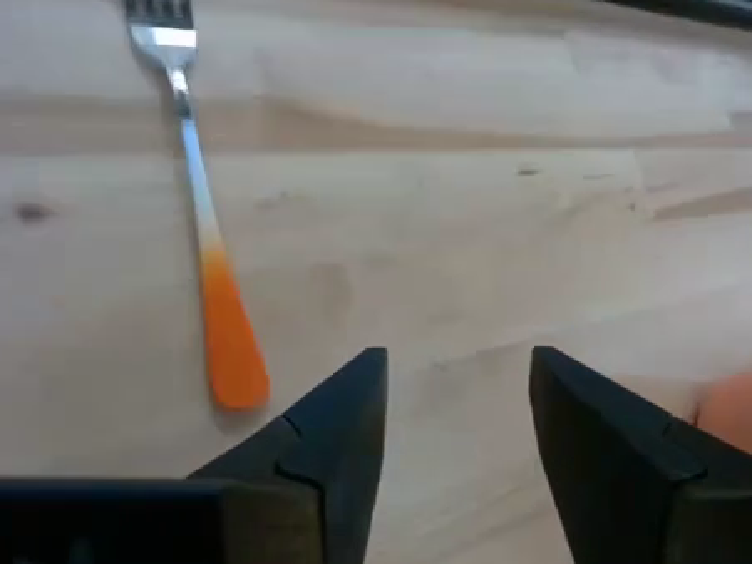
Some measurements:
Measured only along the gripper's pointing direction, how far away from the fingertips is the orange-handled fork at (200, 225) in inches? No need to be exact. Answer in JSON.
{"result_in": 3}
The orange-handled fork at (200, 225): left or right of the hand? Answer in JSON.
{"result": "left"}
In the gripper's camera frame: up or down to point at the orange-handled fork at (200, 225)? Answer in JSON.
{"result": "up"}
